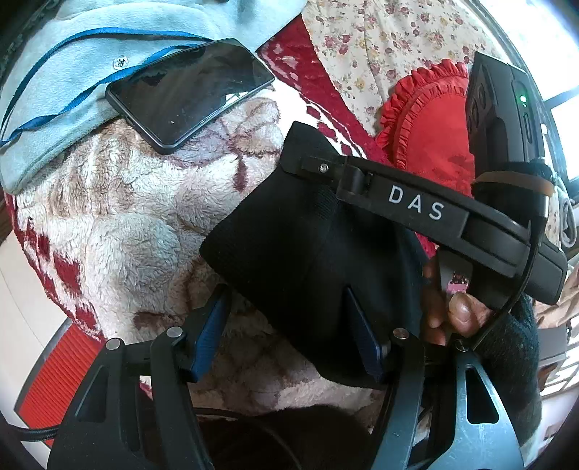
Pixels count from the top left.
distance from the red heart-shaped cushion near (x=430, y=130) to the black pants near (x=289, y=249) (millimeters) = 382
Distance (pixel (x=354, y=287), pixel (x=336, y=409)) (millimeters) = 119
measured depth of the black phone near (x=188, y=90) (millimeters) = 129
proximity winner the red heart-shaped cushion near (x=430, y=130) vs the black pants near (x=289, y=249) = black pants
